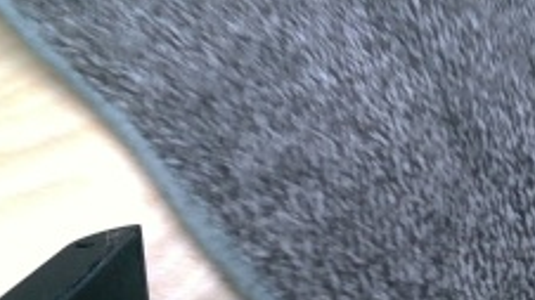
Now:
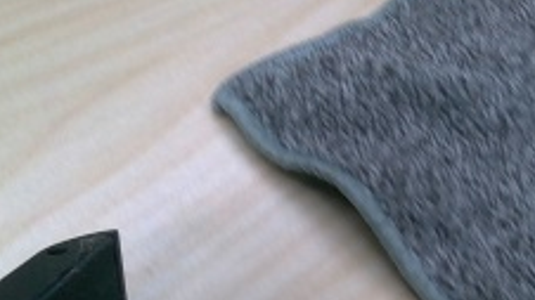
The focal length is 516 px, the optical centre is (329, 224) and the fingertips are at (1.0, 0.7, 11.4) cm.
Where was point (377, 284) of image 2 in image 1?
[23, 68]
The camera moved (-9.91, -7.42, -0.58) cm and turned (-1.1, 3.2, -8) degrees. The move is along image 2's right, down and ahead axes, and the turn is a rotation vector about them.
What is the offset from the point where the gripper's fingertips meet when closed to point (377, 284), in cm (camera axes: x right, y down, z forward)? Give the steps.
In image 1: (23, 68)
Lens distortion: small
With the camera's turn undone = (23, 68) rotated by (1.1, -3.2, 8) degrees = (7, 7)
Disparity in x = 7 - 377 = -370 px
Pixels from centre = 7 - 329 = -322 px
Depth = (focal length · move right - pixels from centre · move ahead) / disparity = (516 · (-9.91) - (-322) · (-0.58)) / (-370) = (-5113.56 - 186.76) / (-370) = -5300.32 / (-370) = 14.3 cm
Right of the camera = (x - centre x) · depth / focal length = (377 - 329) · 14.3 / 516 = 1.3 cm
Down from the camera = (y - centre y) · depth / focal length = (284 - 224) · 14.3 / 516 = 1.7 cm
From the fingertips = (right, down, depth) - fingertips = (1.3, 1.7, 14.3) - (1.0, 0.7, 11.4) = (0.3, 1.0, 2.9) cm
Would the fingertips close on that exact spot? no
